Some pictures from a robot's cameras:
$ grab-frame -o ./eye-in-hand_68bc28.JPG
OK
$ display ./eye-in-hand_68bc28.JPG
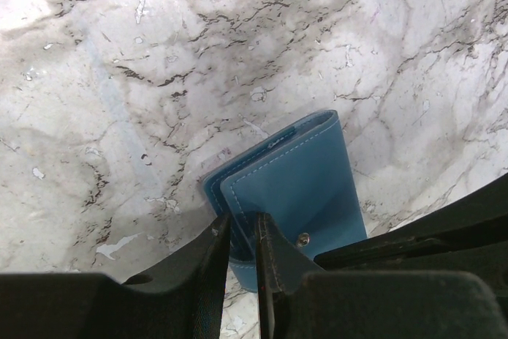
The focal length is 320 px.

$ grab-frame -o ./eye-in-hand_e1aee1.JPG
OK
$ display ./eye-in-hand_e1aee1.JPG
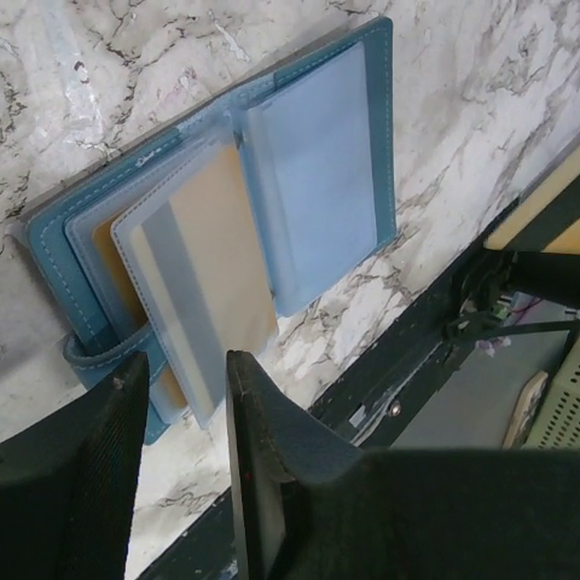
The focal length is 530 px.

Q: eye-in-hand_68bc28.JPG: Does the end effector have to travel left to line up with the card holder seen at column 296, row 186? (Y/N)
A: N.
